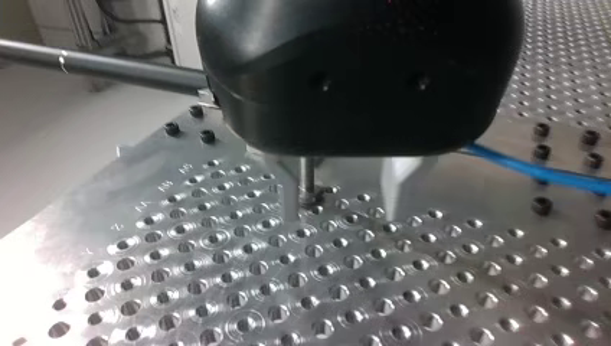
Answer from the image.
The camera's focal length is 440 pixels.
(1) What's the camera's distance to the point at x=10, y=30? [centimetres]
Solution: 226.9 centimetres.
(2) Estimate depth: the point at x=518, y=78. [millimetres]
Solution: 382 millimetres.
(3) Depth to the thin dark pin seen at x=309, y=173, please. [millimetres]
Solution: 241 millimetres.
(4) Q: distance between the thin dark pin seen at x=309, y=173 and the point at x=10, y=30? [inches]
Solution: 105.5 inches.
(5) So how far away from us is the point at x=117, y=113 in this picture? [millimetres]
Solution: 1828 millimetres.
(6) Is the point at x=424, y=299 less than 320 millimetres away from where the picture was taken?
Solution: Yes.
